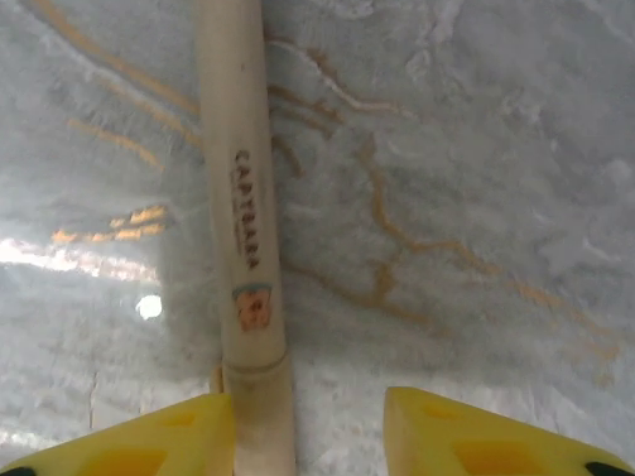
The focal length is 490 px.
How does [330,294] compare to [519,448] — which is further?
[330,294]

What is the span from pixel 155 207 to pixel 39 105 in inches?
1.03

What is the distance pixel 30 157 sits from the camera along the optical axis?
86mm

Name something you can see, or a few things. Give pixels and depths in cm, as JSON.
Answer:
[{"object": "wooden stick", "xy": [232, 176], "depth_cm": 8.1}]

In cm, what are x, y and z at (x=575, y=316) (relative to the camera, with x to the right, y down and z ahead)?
(5.3, 1.6, 10.2)

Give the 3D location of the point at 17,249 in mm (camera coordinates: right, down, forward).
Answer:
(-58, 2, 92)

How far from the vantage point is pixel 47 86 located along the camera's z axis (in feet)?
0.268

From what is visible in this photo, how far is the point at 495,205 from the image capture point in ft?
0.305

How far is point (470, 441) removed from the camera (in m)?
0.073

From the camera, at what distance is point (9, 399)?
0.105m

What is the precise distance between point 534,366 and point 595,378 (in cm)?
1.4

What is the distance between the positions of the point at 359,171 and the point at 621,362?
7.2cm

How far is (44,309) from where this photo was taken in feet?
0.319

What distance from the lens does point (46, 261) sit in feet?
0.307

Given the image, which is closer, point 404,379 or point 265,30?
point 265,30

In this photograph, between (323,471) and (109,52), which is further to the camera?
(323,471)

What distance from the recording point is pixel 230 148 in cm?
8.0
